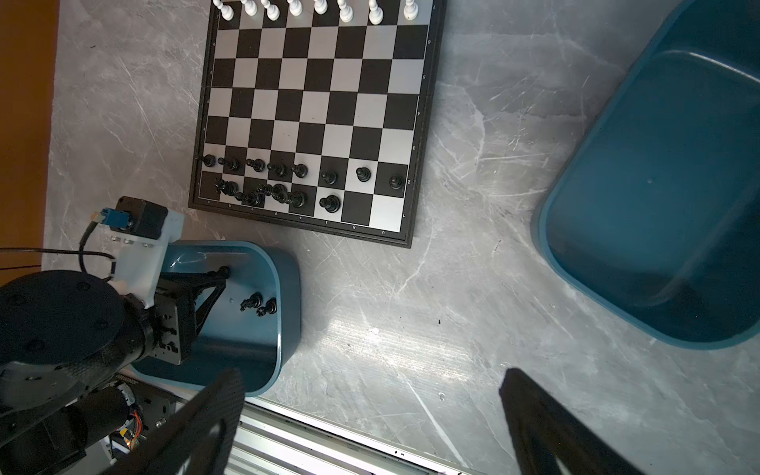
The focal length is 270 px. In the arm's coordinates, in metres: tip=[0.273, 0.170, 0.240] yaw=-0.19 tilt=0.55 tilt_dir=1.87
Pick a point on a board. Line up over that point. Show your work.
Board: pixel (318, 88)
Where the gripper would land: (422, 277)
Offset right in the picture ≈ -0.121 m
Offset up in the picture ≈ 0.214 m
Picture right, in the arm's axes = (cos(yaw), sin(yaw)) = (cos(-0.19), sin(-0.19)) = (0.982, -0.189)
Picture up, in the arm's axes = (-sin(yaw), cos(yaw)) = (0.189, 0.982)
Move = offset right · picture right + offset up · picture up = -0.121 · (0.982, -0.189) + 0.214 · (0.189, 0.982) = (-0.078, 0.233) m
Goal = tip + move = (0.273, 0.170) + (-0.078, 0.233) = (0.195, 0.403) m
Distance to move = √((-0.078)² + 0.233²) = 0.246 m
Lined up before the move (within 0.02 m)? 0.246 ≥ 0.02, so no
